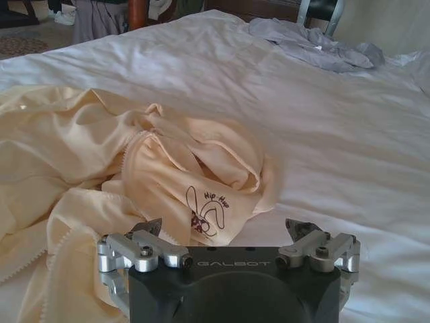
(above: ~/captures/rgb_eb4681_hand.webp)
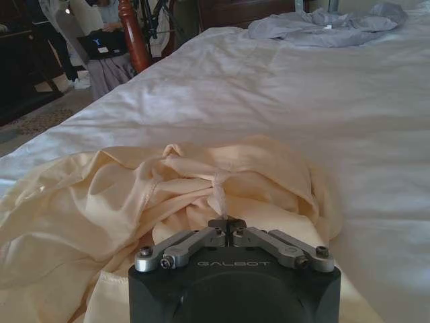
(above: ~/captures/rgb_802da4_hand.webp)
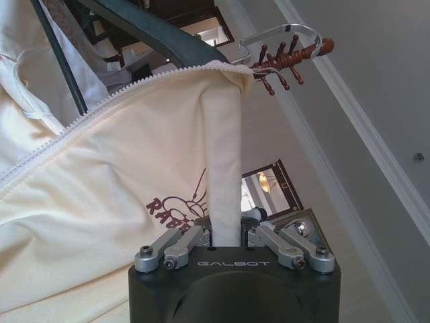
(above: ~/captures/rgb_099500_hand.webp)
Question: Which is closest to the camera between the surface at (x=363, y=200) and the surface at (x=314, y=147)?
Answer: The surface at (x=363, y=200)

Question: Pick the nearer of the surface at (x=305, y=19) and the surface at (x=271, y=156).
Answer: The surface at (x=305, y=19)

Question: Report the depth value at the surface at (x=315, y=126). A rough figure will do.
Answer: 144 inches

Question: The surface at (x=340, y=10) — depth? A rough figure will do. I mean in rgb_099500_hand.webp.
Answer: 101 inches

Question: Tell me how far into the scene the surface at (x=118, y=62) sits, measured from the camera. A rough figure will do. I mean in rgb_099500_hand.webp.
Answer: 149 inches

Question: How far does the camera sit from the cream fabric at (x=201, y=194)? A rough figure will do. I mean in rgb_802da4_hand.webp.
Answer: 11 inches

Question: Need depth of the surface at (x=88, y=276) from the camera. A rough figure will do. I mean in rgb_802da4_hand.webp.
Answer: 10 inches

